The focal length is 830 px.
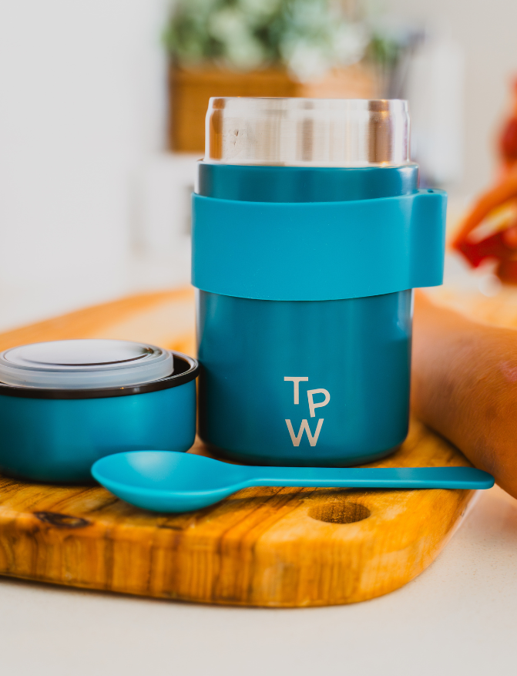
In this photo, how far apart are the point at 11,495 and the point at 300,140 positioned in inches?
8.3

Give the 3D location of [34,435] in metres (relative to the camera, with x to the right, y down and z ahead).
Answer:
(-0.10, 0.04, 0.38)

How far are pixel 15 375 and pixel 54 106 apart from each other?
0.94 meters

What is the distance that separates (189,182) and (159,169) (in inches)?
2.9

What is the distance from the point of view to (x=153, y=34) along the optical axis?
1566 mm

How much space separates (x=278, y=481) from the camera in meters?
0.37

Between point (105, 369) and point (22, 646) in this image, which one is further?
point (105, 369)

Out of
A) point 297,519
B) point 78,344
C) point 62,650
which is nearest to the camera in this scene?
point 62,650

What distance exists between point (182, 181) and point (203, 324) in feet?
3.74

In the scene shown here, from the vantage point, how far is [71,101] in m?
1.28

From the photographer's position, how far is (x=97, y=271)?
4.36 ft

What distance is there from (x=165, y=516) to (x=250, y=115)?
19cm

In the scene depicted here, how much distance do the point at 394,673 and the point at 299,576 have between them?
0.19 feet

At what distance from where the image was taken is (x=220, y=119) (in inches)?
15.8

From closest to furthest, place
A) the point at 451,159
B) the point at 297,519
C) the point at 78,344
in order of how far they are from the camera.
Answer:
1. the point at 297,519
2. the point at 78,344
3. the point at 451,159

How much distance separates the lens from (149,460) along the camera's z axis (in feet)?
1.22

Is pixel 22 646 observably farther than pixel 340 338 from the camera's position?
No

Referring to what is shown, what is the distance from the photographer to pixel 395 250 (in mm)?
411

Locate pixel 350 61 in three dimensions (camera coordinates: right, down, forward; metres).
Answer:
(0.21, -0.62, 1.86)

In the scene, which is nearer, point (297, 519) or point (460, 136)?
point (297, 519)

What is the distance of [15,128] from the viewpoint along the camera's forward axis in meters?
1.14

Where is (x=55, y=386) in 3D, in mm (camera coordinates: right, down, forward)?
(-94, 23, 385)

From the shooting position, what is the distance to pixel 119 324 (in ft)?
2.56
